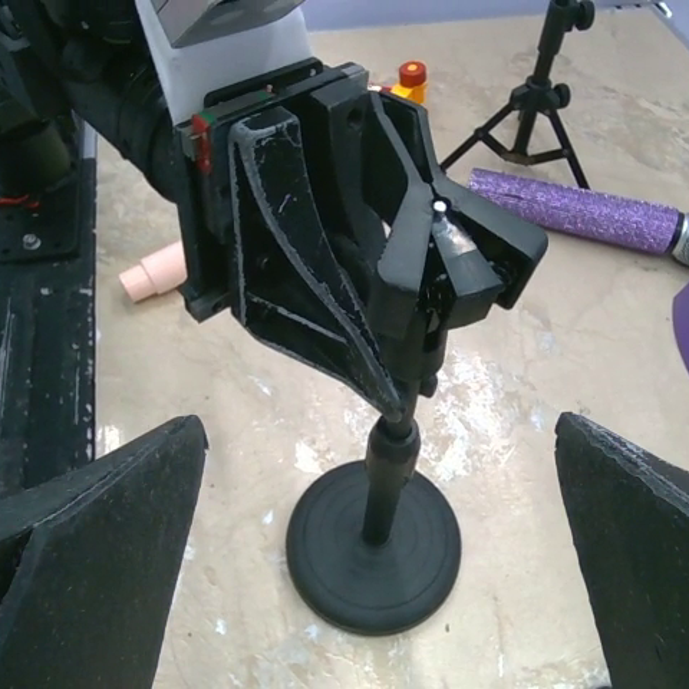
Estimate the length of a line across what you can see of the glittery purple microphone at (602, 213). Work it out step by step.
Actual span ≈ 4.0 cm
Opposite edges: (598, 240), (606, 194)
Apparent span = √((606 − 598)² + (240 − 194)²) = 47 px
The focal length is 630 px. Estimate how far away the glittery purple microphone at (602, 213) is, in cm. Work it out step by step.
Depth = focal length × actual span ÷ apparent span = 630 × 4.0 ÷ 47 = 53.6 cm
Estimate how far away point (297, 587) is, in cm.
37.6
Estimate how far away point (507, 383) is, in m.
0.47
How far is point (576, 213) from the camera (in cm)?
54.2
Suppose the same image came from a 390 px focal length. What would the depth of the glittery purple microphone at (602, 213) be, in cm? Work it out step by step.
Depth = focal length × actual span ÷ apparent span = 390 × 4.0 ÷ 47 = 33.2 cm
